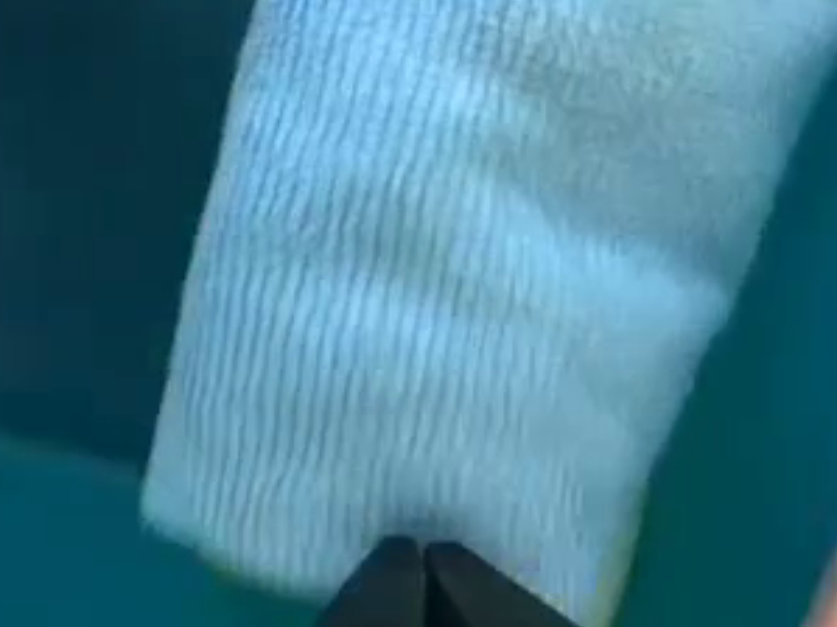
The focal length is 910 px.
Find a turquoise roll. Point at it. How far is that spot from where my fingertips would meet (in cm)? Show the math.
Where the fingertips would meet: at (449, 583), depth ~ 10.9 cm
Turquoise roll: at (390, 494), depth ~ 11.5 cm
Forward = object depth - fingertip depth = 11.5 - 10.9 = 0.6 cm
Right of the fingertips ~ -0.7 cm
Down from the fingertips ~ -1.0 cm
Straight-line distance = sqrt(forward**2 + right**2 + down**2) = sqrt(0.6**2 + (-0.7)**2 + (-1.0)**2) = 1.4 cm
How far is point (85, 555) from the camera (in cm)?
17.1
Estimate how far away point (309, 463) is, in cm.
11.5
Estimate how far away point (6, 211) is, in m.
0.150
